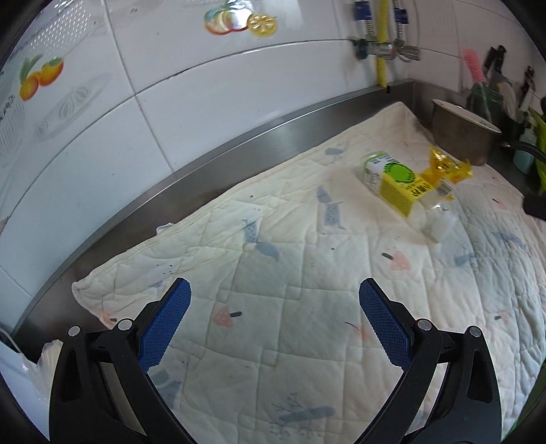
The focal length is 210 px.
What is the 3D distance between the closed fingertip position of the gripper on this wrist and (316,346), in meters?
0.10

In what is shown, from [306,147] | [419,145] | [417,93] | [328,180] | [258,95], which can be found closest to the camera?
[258,95]

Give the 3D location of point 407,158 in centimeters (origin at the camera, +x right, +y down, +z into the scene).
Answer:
(25.5, -12.1, 33.5)

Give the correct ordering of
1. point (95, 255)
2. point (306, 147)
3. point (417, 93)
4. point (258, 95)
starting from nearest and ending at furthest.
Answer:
point (95, 255) → point (258, 95) → point (306, 147) → point (417, 93)

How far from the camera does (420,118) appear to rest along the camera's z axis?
453mm

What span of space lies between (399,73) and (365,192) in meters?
0.40

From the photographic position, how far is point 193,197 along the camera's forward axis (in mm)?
233

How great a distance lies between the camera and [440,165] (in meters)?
0.19

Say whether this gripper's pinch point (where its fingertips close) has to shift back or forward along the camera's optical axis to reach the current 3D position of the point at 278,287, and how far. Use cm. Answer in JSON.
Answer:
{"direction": "forward", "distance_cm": 9.4}

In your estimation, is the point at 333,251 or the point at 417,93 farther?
the point at 417,93

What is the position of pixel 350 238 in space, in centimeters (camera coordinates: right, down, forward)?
(9.3, 2.1, 24.7)

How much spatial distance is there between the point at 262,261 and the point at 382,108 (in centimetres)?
39.6

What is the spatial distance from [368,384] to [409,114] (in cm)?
55.9

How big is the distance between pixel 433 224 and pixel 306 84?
0.26 metres

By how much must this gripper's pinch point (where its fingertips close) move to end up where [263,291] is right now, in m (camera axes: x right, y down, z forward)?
(-0.013, 0.043, 0.094)

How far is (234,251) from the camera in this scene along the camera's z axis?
0.27 metres

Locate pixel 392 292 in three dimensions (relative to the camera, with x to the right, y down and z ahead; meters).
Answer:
(0.124, 0.075, 0.188)

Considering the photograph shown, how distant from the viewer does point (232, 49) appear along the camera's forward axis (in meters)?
0.18

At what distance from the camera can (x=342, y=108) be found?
0.989ft

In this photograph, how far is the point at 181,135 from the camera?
21.1cm

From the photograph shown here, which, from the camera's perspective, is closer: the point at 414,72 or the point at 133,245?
the point at 133,245

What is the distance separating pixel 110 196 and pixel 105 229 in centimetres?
3.9

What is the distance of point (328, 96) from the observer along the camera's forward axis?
30.2 centimetres

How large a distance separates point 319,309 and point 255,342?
73mm

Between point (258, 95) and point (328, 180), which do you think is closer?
point (258, 95)

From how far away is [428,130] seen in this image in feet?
1.29

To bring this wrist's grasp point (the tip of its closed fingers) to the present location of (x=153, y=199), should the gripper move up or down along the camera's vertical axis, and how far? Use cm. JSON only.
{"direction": "up", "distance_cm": 5.9}
